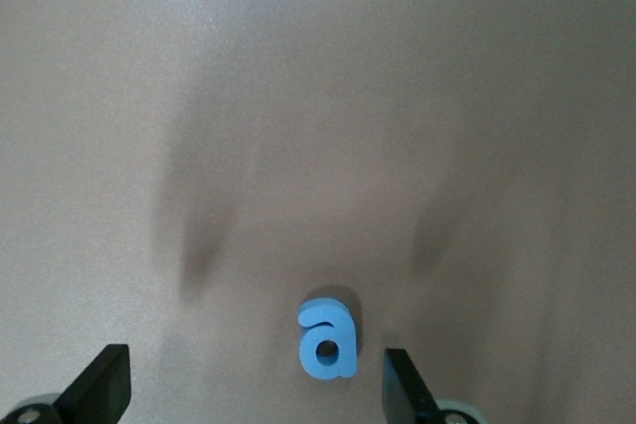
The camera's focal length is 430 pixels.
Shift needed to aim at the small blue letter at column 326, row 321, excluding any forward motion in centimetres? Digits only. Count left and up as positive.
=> (-2.7, 1.5)
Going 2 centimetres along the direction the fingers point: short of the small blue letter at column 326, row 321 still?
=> nope
